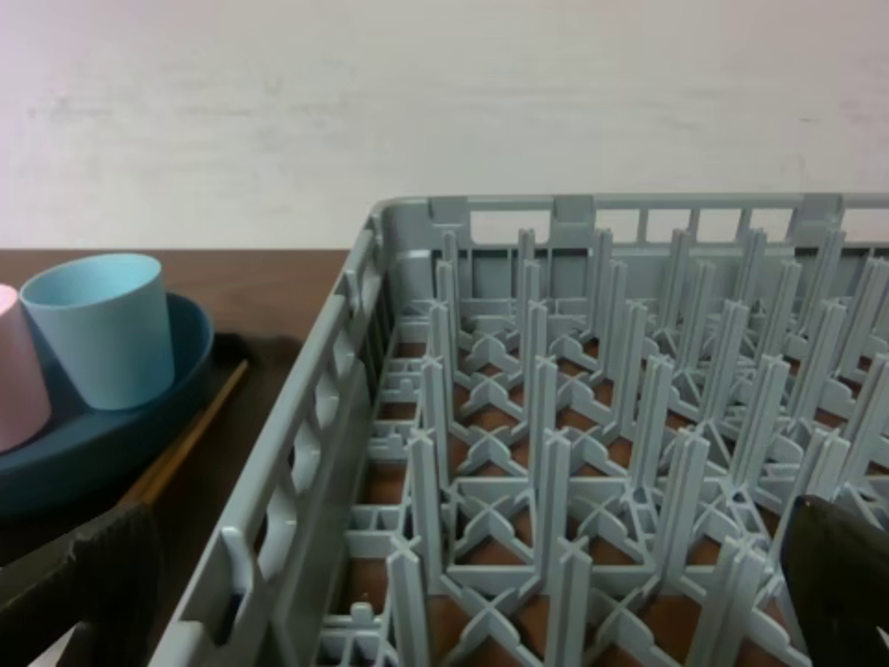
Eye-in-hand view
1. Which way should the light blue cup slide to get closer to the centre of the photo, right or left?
right
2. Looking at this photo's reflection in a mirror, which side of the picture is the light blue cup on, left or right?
right
